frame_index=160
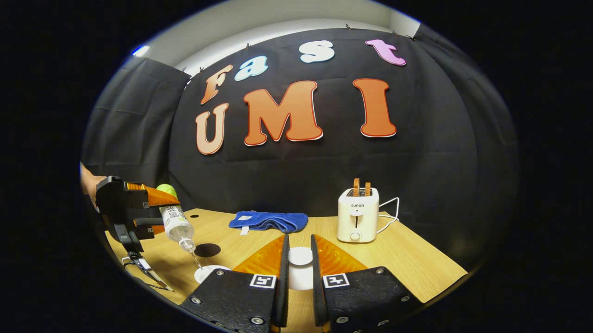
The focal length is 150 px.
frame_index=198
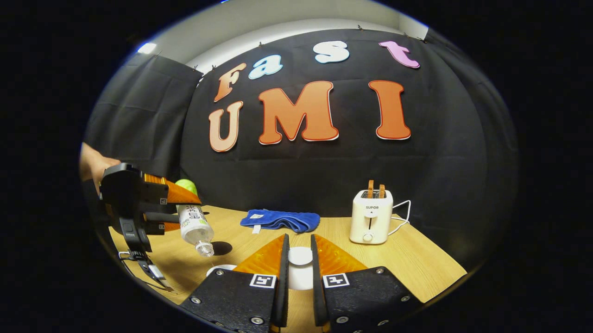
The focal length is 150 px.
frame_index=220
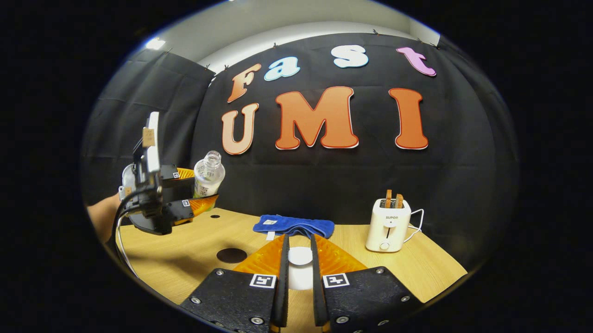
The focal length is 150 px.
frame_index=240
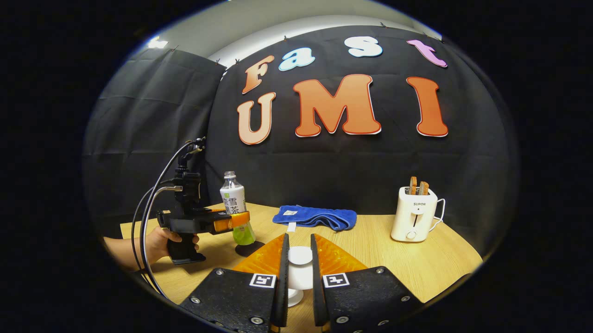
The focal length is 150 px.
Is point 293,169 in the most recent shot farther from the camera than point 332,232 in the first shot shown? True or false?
true

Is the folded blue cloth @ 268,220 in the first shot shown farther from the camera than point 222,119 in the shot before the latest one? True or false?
false

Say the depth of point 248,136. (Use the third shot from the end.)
69.0 cm

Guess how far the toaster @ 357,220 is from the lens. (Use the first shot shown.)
35.2 cm

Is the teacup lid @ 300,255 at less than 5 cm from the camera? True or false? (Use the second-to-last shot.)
false

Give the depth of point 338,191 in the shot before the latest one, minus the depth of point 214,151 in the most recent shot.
-32.4 cm

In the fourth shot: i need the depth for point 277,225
53.4 cm

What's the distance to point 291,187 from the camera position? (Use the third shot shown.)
65.1 cm

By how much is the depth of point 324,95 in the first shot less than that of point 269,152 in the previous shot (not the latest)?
15.3 cm

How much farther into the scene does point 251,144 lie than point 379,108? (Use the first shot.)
18.9 cm

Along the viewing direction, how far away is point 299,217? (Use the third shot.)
65.5 cm

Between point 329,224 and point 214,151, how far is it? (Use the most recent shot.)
87.5 cm

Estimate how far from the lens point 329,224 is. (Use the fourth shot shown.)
50.1 cm

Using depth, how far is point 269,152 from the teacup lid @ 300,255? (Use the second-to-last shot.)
61.5 cm

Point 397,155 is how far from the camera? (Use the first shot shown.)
46.2 cm

